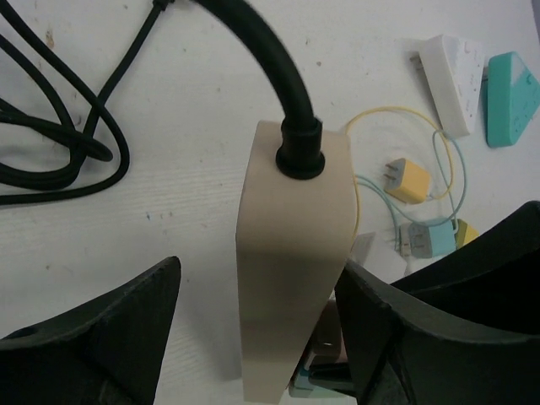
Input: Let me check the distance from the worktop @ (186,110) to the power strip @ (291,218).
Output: around 0.242 meters
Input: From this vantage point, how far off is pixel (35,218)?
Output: around 0.235 meters
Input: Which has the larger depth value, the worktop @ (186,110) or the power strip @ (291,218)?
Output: the worktop
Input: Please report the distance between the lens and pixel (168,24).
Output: around 0.295 meters
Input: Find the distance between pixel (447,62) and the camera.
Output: around 0.401 meters
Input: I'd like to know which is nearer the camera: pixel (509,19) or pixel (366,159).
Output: pixel (366,159)
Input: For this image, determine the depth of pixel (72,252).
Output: around 0.243 meters
